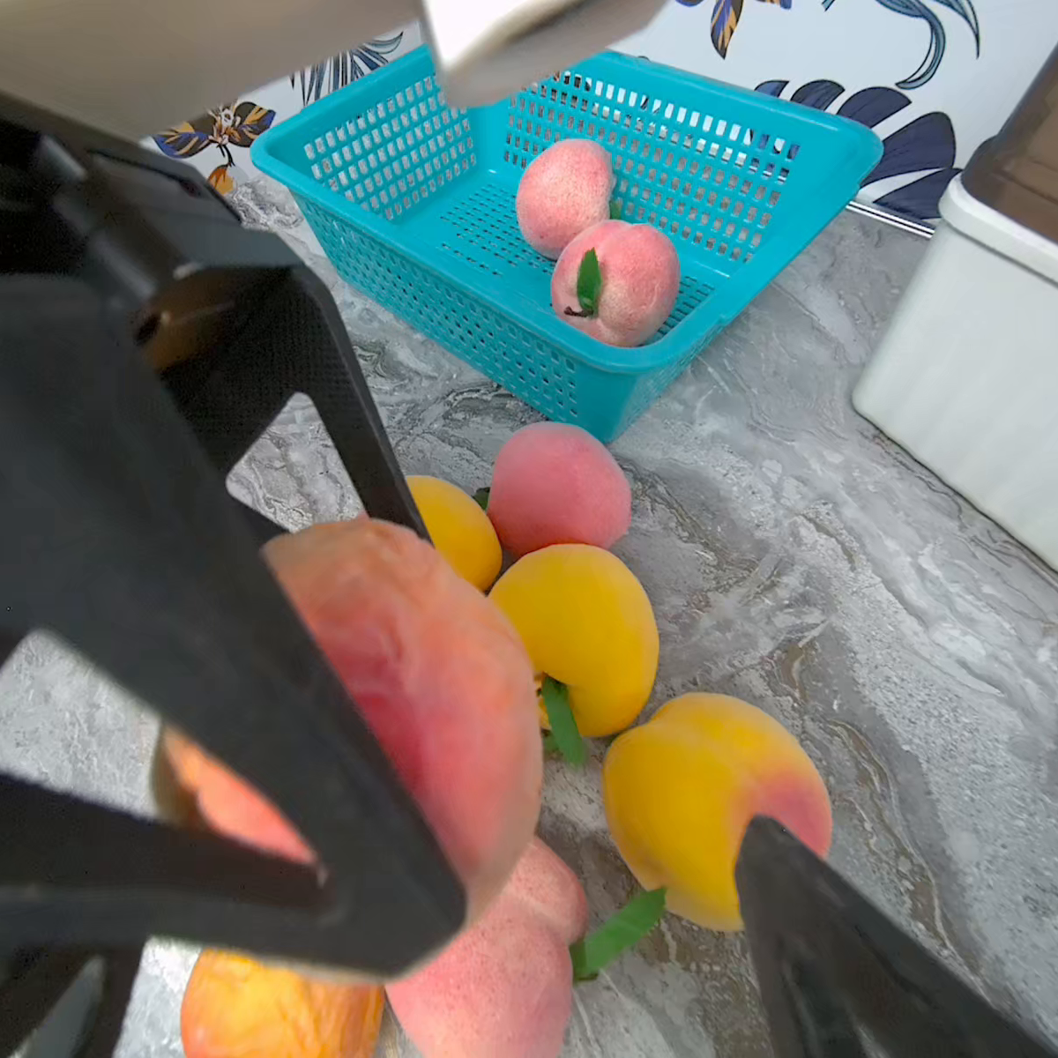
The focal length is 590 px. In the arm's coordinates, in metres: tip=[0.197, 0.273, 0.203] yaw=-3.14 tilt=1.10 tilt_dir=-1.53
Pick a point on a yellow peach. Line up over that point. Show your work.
Yellow peach: at (575, 604)
Going straight down, the gripper lands at: (478, 919)
Error right in the image ≈ 0.042 m
Error up in the image ≈ 0.105 m
Image right, in the arm's axes = (cos(yaw), sin(yaw)) = (cos(-3.14), sin(-3.14)) = (-1.000, -0.002)
Image up, in the arm's axes = (-sin(yaw), cos(yaw)) = (0.002, -1.000)
Move = error right · image right + error up · image up = 0.042 · (-1.000, -0.002) + 0.105 · (0.002, -1.000) = (-0.042, -0.105) m
New position = tip + move = (0.197, 0.273) + (-0.042, -0.105) = (0.155, 0.168) m
Distance to move = √((-0.042)² + (-0.105)²) = 0.113 m
Lined up before the move (within 0.02 m)? 0.113 ≥ 0.02, so no
